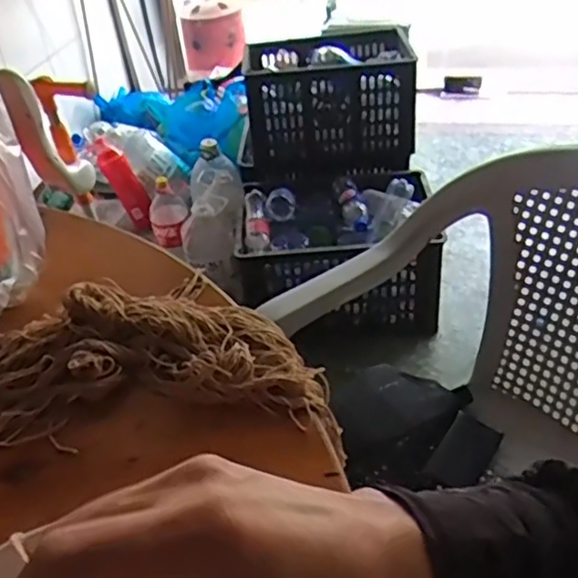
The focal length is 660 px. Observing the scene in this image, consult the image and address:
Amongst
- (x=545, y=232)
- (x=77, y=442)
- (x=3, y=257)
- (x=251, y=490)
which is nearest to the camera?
(x=251, y=490)

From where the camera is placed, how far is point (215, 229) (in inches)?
66.56

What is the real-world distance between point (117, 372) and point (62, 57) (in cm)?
213.4

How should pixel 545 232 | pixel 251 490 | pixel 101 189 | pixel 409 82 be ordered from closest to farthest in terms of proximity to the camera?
pixel 251 490 < pixel 545 232 < pixel 409 82 < pixel 101 189

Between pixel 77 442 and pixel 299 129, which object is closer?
pixel 77 442

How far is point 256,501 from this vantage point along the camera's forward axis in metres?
0.195

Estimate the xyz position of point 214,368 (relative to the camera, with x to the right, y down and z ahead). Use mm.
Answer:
(-61, 65, 538)

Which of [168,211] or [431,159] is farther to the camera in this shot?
[431,159]

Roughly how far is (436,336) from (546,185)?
34.64 inches

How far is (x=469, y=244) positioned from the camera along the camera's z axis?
1949 millimetres

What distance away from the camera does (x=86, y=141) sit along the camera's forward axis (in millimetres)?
2049

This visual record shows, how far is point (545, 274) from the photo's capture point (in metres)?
0.876

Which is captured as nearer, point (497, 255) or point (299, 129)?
point (497, 255)

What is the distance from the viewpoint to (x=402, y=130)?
171.2 cm

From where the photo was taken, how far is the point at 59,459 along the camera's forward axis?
502mm

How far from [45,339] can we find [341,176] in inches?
49.68

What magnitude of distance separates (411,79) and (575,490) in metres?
1.457

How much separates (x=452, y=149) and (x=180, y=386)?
6.376 feet

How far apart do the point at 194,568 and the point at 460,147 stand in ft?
7.420

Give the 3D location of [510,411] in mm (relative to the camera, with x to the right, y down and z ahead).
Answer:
(321, 177, 945)

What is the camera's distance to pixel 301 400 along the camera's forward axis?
521mm

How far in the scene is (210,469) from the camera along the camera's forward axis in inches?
8.02

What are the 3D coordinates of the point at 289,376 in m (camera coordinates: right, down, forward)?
(0.000, 0.071, 0.536)
